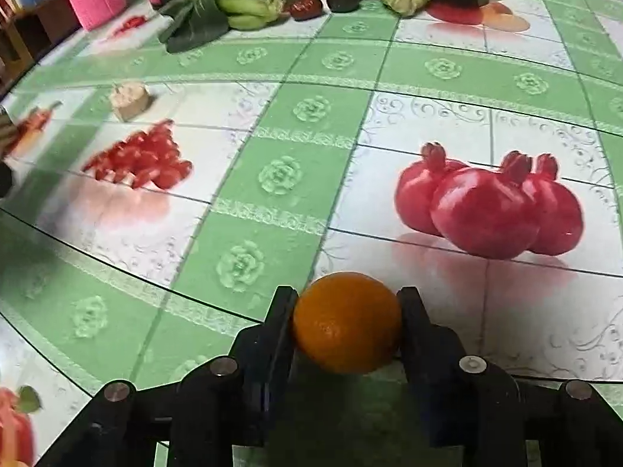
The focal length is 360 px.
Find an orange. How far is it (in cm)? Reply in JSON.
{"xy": [346, 320], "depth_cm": 9.7}
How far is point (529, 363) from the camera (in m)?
0.11
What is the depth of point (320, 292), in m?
0.10
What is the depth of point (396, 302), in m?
0.11
